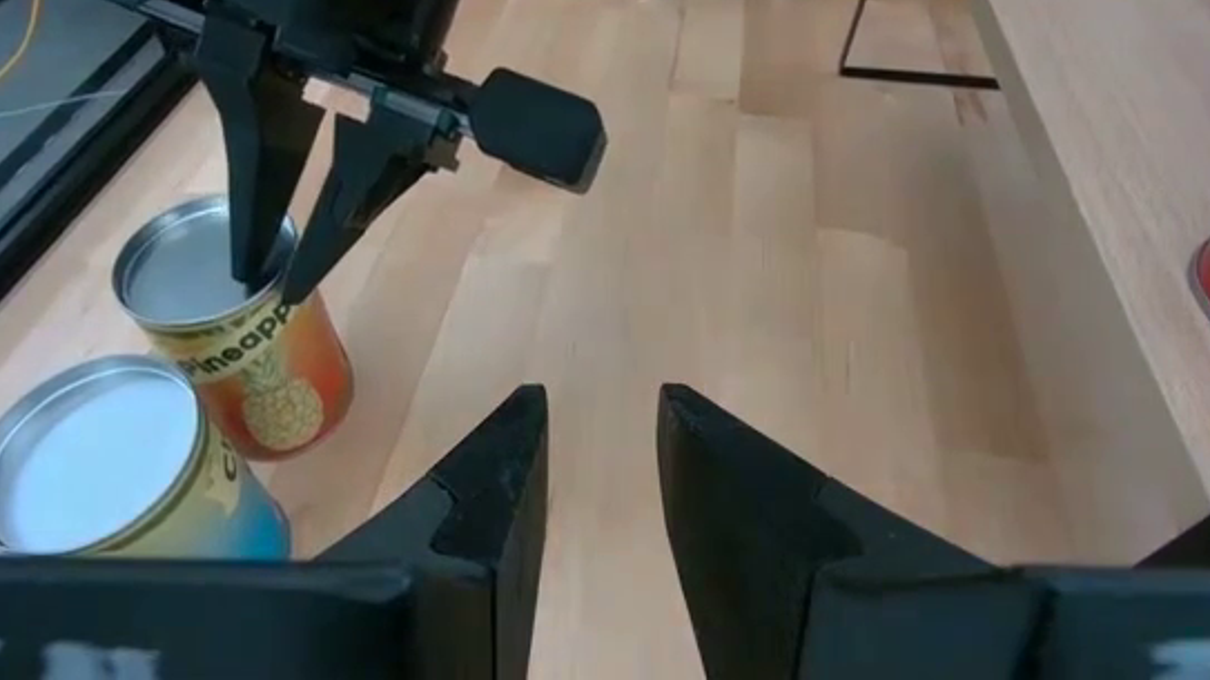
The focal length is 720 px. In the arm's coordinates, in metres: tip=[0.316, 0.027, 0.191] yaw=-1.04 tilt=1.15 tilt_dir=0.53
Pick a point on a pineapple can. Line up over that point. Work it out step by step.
Pineapple can: pixel (237, 333)
Spot straight below the gripper: below the picture
Offset right in the picture ≈ -0.115 m
Offset up in the picture ≈ 0.106 m
Picture right, in the arm's axes = (cos(yaw), sin(yaw)) = (cos(-1.04), sin(-1.04)) = (0.506, -0.862)
Picture up, in the arm's axes = (-sin(yaw), cos(yaw)) = (0.862, 0.506)
Move = offset right × picture right + offset up × picture up = -0.115 × (0.506, -0.862) + 0.106 × (0.862, 0.506) = (0.033, 0.153) m
Goal = tip + move = (0.316, 0.027) + (0.033, 0.153) = (0.349, 0.180) m
Distance to move = √(0.033² + 0.153²) = 0.157 m
Lined up to begin with (within 0.02 m)? 0.157 ≥ 0.02, so no
